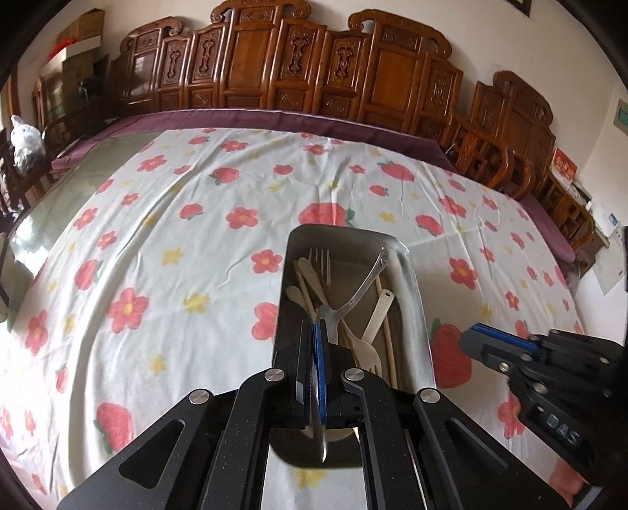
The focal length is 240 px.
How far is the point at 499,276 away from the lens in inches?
12.36

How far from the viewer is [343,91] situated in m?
0.915

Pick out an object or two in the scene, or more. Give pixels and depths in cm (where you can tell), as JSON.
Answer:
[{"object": "steel spoon", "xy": [355, 292]}, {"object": "white spoon", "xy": [378, 314], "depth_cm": 21.8}, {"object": "metal tray", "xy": [417, 314], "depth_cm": 19.6}]

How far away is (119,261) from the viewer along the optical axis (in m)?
0.235

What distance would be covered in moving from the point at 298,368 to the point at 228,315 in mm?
157

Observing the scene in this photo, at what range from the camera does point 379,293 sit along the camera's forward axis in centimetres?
25.5

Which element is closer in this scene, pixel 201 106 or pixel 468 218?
pixel 468 218

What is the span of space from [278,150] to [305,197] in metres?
0.172

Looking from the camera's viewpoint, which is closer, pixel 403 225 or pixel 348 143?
pixel 403 225

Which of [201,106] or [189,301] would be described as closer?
[189,301]

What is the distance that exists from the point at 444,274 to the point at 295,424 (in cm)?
29.9

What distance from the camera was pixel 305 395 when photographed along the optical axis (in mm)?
74

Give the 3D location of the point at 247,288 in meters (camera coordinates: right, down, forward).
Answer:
(-0.068, 0.023, 0.244)

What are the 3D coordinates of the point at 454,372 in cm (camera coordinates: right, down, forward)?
(15.2, 11.4, 21.1)

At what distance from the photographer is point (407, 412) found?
6.5 cm

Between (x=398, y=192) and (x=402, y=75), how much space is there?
92.3 centimetres

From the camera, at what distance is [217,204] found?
0.321 metres

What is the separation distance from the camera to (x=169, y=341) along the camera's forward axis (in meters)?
0.194
